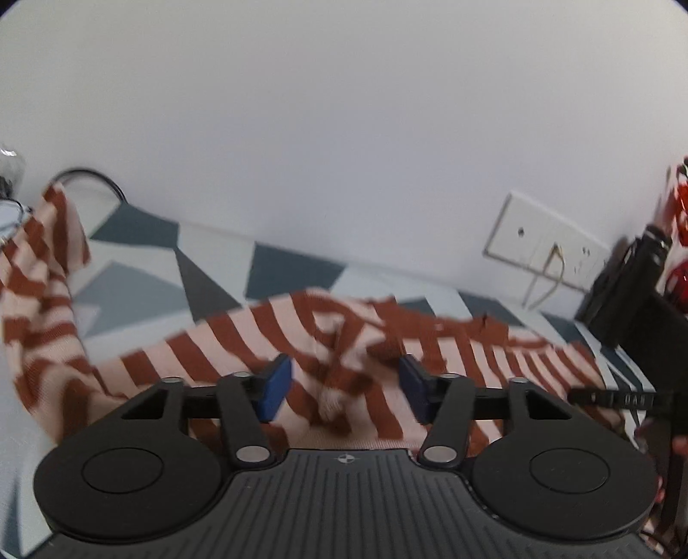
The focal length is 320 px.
Is the patterned worktop at (142, 293) at less than 0.1 metres from the camera?
Answer:
no
The striped sweater at (452, 357) or the spot at (395, 293), farther from camera?
Answer:
the spot at (395, 293)
As seen in the photo, which lies farther from the camera: the spot at (365, 35) or the spot at (572, 214)?
Answer:
the spot at (572, 214)
